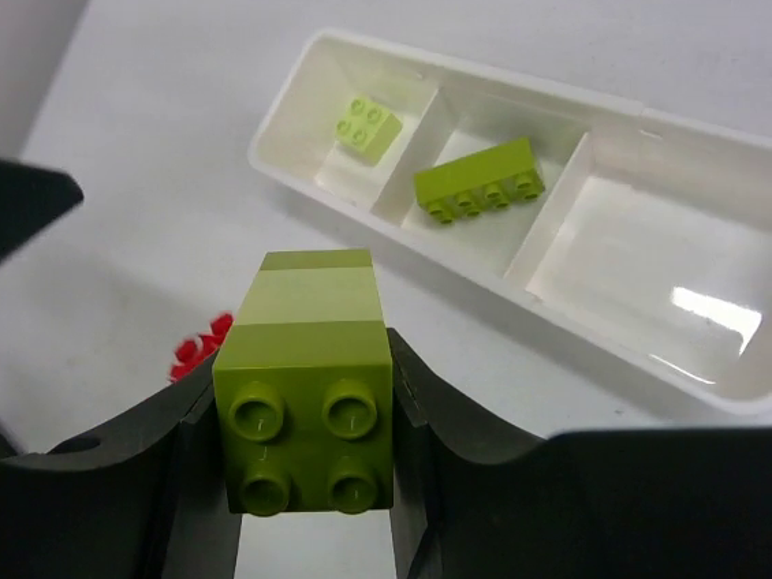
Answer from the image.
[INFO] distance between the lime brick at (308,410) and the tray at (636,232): 23.5 cm
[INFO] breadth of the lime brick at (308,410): 3.1 cm
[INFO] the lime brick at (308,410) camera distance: 9.5 cm
